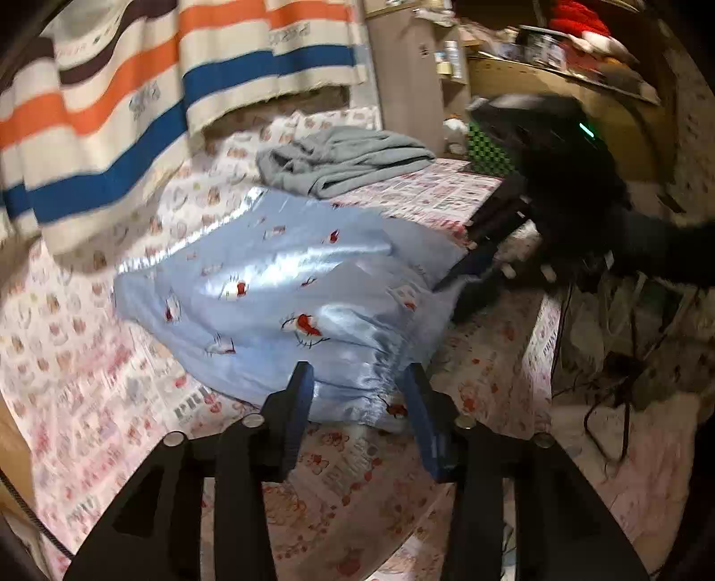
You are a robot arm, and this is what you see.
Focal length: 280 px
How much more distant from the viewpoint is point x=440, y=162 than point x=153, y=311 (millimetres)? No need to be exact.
384
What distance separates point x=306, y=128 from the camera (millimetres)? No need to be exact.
559
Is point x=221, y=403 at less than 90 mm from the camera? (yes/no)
No.
